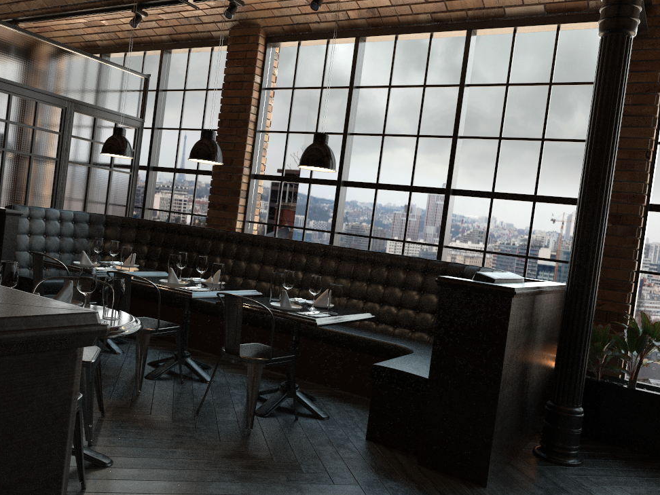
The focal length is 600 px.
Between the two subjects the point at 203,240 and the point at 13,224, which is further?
the point at 203,240

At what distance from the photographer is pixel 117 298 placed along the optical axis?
9.88ft

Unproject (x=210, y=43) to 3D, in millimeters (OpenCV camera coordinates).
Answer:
(-1479, -2536, 7475)

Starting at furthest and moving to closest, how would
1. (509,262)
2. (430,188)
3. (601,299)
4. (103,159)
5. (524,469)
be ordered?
(103,159)
(430,188)
(509,262)
(601,299)
(524,469)

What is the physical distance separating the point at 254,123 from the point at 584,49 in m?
3.61

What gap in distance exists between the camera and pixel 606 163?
157 inches

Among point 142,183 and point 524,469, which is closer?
point 524,469

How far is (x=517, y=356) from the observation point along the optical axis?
3690 millimetres

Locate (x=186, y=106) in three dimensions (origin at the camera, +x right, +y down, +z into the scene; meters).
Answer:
(-1.85, -1.81, 7.76)

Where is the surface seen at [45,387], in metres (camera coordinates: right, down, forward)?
(-0.44, 0.22, 0.94)

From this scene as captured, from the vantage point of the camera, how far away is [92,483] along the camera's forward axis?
113 inches

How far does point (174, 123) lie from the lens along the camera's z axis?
25.8 feet

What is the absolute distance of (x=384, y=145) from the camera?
628 cm

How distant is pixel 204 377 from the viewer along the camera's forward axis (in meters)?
4.87

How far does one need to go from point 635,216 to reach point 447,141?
186cm

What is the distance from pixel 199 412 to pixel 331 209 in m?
3.06

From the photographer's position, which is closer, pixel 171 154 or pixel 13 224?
pixel 13 224

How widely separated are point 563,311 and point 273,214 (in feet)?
12.3

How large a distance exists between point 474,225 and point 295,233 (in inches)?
81.5

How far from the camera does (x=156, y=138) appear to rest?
7972 millimetres

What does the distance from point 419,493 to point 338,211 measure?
145 inches

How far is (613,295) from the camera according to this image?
194 inches

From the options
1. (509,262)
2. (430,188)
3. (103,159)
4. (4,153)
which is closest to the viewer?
(509,262)
